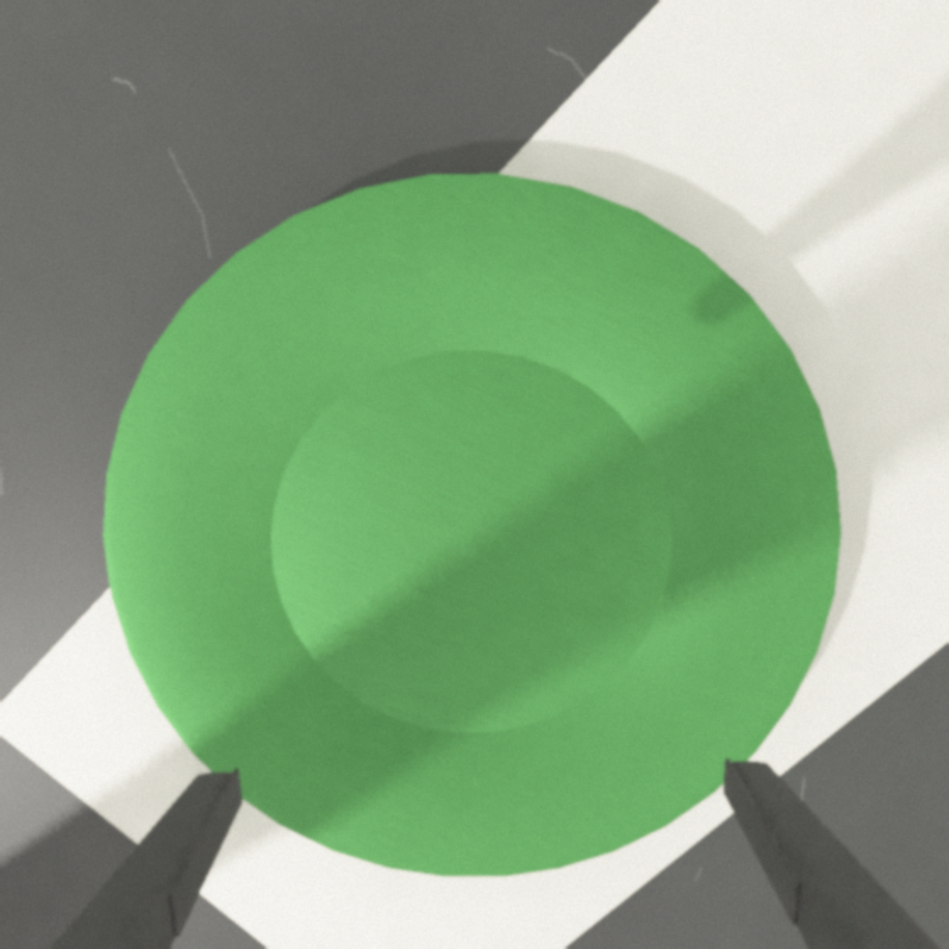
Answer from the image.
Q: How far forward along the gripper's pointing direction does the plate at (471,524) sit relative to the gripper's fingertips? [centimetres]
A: 11.6 centimetres
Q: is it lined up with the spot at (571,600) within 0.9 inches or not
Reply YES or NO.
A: NO
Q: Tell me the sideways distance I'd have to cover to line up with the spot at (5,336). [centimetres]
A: Left: 15.3 centimetres
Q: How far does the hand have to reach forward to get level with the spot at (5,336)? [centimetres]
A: 12.4 centimetres
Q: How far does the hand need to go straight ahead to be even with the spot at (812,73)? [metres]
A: 0.120 metres
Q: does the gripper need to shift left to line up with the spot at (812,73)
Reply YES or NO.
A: NO
